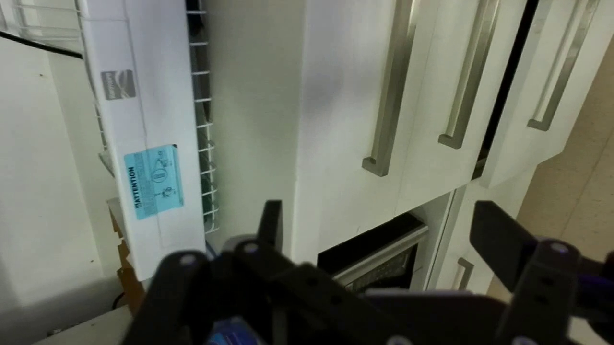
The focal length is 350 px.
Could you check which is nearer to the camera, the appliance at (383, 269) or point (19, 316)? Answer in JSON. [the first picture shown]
{"value": "appliance at (383, 269)"}
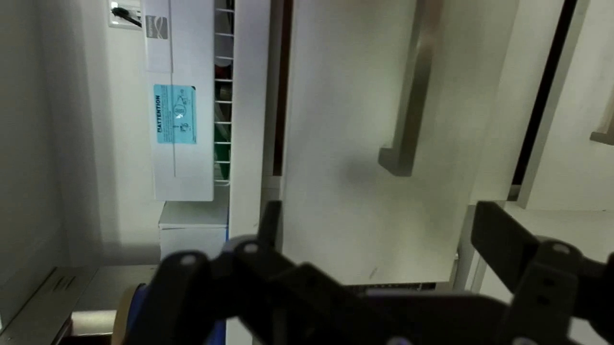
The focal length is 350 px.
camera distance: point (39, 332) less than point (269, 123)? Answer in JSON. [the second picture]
{"value": false}
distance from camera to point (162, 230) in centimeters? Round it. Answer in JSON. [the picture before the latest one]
{"value_cm": 49}
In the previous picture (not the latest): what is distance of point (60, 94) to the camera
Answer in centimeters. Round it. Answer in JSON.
{"value_cm": 73}
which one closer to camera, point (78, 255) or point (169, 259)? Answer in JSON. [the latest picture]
{"value": "point (169, 259)"}
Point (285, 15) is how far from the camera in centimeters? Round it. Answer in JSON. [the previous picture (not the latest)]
{"value_cm": 30}
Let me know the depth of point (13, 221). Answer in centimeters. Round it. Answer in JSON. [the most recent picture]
{"value_cm": 80}
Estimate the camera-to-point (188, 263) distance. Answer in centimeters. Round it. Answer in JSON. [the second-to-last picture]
{"value_cm": 10}
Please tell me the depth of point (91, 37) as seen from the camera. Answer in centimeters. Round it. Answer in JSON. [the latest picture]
{"value_cm": 89}
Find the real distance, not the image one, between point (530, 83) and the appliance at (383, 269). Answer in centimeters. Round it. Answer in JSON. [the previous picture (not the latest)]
{"value_cm": 43}
